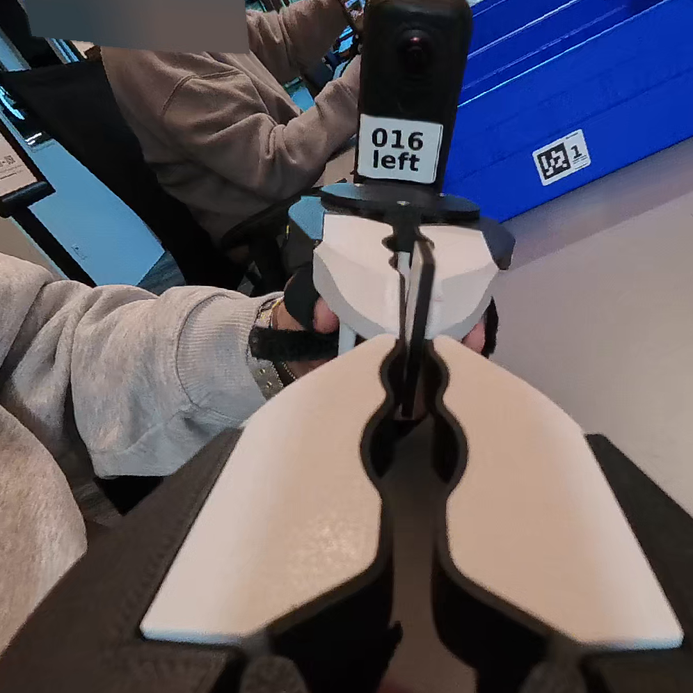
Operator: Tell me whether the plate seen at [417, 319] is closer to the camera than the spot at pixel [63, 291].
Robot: yes
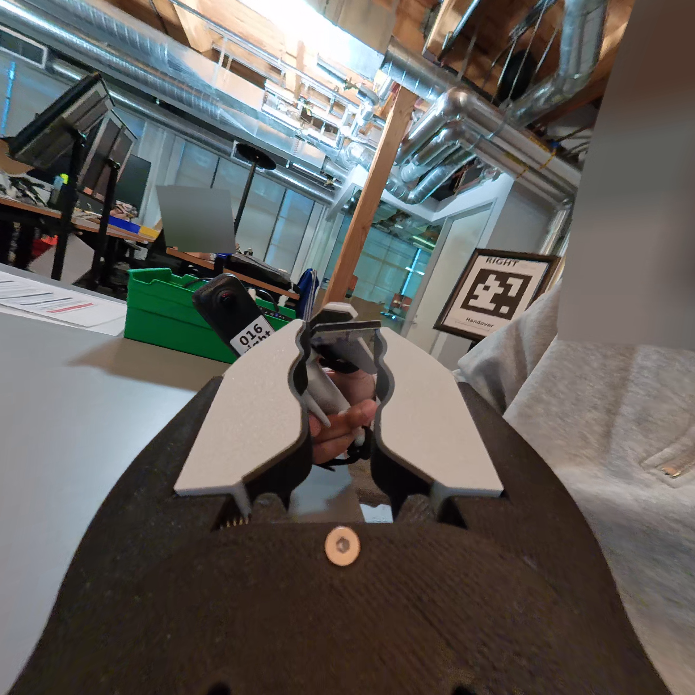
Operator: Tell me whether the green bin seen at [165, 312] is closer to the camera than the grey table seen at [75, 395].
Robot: no
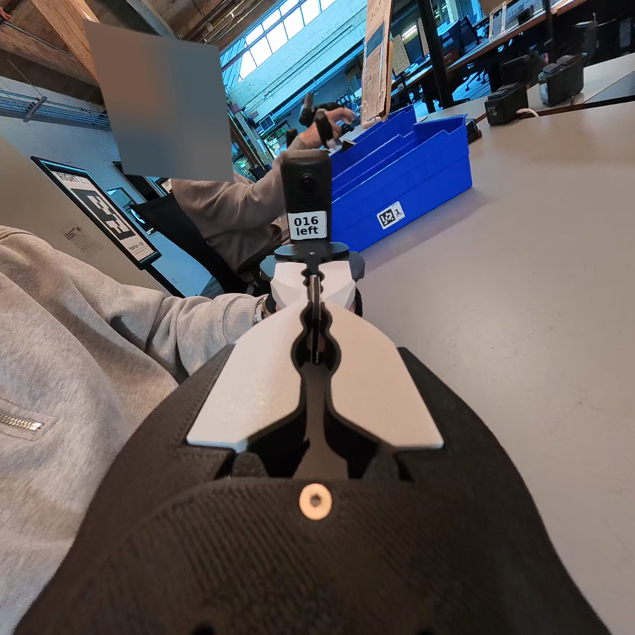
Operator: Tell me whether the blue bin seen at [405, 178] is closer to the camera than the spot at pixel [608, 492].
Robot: no
